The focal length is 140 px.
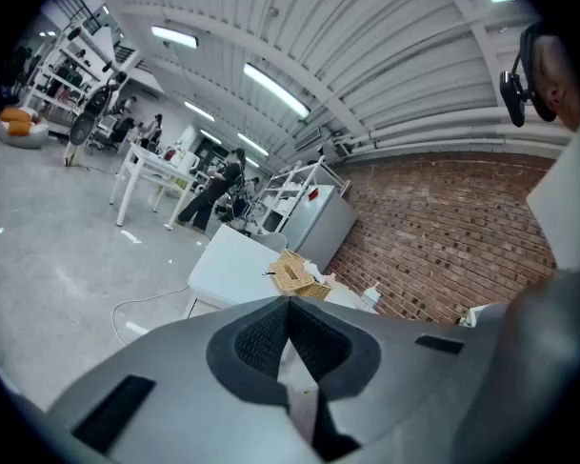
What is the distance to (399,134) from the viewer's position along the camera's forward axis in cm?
147.8

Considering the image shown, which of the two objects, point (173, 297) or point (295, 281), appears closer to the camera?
point (295, 281)

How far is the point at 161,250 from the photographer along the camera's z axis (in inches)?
48.87

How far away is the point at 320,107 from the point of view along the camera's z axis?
2.023 metres

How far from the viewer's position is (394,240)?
126.6 centimetres

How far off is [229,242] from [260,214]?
9.294 feet

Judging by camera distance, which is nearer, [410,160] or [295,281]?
[295,281]

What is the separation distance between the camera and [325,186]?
1.555 metres

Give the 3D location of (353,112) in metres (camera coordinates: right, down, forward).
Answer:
(1.035, -1.895, 1.783)

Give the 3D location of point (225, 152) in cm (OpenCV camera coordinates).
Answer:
(-248.9, -303.6, 480.1)

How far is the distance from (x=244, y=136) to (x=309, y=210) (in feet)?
14.113

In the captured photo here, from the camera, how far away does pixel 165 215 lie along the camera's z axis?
6.243 feet

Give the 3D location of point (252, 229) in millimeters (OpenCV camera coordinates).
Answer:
(-745, -55, 2832)

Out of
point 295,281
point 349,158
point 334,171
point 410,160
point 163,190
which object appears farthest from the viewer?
point 334,171

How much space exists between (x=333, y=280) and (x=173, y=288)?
1.285 meters

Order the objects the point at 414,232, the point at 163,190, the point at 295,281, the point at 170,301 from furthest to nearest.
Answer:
the point at 163,190
the point at 414,232
the point at 170,301
the point at 295,281

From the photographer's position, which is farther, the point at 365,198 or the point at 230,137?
the point at 230,137

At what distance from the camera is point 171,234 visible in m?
1.622

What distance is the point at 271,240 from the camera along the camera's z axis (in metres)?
1.654

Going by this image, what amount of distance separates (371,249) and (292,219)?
993mm

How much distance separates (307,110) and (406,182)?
5.718ft

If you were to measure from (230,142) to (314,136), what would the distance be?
3656mm

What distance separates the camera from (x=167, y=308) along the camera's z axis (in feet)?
2.580
